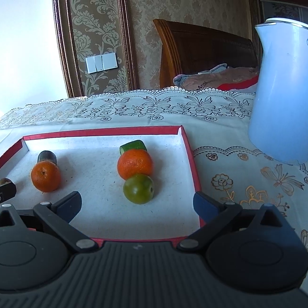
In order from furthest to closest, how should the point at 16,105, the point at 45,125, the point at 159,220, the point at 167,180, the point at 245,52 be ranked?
1. the point at 245,52
2. the point at 16,105
3. the point at 45,125
4. the point at 167,180
5. the point at 159,220

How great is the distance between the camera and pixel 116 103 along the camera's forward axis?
0.481 m

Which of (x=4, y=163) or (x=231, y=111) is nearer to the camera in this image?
(x=4, y=163)

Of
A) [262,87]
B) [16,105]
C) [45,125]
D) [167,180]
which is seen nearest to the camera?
[167,180]

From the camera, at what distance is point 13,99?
2.155 feet

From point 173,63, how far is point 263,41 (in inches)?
35.75

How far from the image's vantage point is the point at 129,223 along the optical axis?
0.175 metres

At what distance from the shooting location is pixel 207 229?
6.7 cm

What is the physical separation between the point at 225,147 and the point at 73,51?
81.2 cm

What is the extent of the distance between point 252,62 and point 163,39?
5.203 feet

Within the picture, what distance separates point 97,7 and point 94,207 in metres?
0.969

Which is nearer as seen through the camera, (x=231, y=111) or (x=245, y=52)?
(x=231, y=111)

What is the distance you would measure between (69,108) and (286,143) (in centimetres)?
56.3

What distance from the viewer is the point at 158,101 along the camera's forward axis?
483mm

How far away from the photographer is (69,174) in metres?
0.241

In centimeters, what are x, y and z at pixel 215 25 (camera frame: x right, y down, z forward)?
(64.1, -124.6, 132.0)

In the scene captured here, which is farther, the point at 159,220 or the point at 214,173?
the point at 214,173

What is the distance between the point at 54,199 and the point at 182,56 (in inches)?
45.52

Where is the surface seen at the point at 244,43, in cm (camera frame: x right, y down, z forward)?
(115.9, -133.7, 165.8)

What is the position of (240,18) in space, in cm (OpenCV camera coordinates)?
(116.2, -168.9, 155.3)

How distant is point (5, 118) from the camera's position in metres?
0.525

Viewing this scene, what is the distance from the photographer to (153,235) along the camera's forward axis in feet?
0.535

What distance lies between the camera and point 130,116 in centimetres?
40.2
